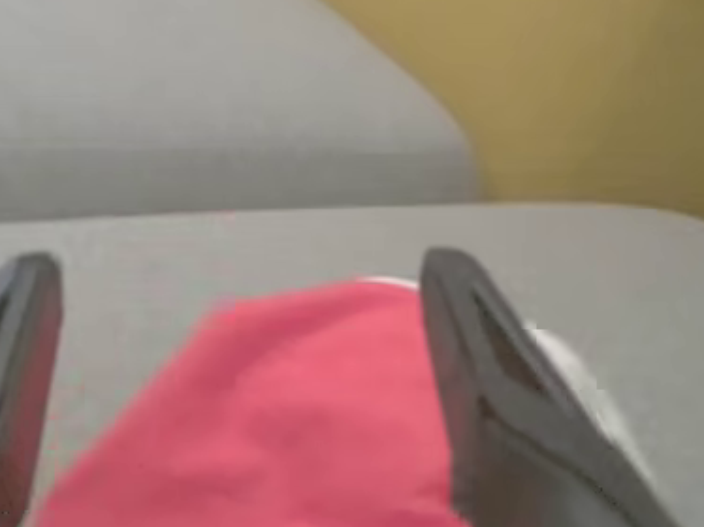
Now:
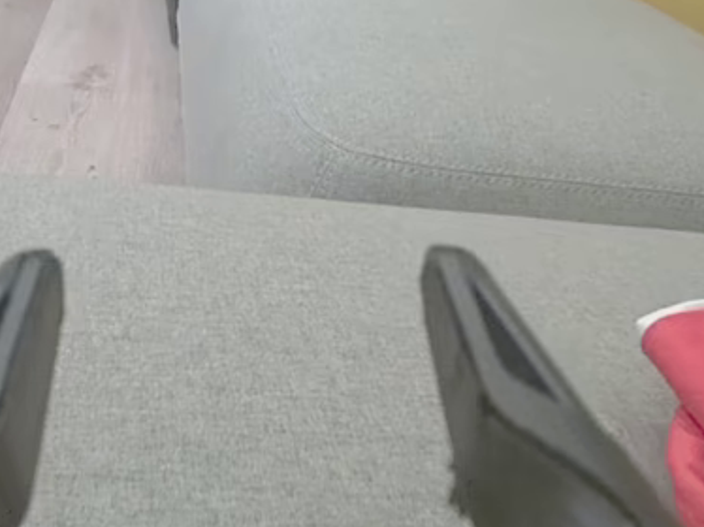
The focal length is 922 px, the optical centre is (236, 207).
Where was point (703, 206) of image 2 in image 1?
[207, 162]
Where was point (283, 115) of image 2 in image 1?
out of view
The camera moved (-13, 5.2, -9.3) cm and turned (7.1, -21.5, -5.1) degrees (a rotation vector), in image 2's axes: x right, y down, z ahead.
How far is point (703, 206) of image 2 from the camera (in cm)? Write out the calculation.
Match in image 1: (207, 162)
Lens distortion: small
With the camera's turn undone = (207, 162) rotated by (-7.1, 21.5, 5.1) degrees = (565, 292)
Parallax in x = 565 - 703 = -138 px
Pixels from centre = 565 - 236 = 329 px
Depth = (focal length * move right - pixels from centre * move ahead) / parallax = (922 * (-13) - 329 * (-9.3)) / (-138) = (-11986 - (-3059.7)) / (-138) = -8926.3 / (-138) = 64.7 cm
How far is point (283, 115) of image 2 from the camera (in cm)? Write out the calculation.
Match in image 1: out of view, so can't triangulate
Estimated depth ≈ 67.5 cm
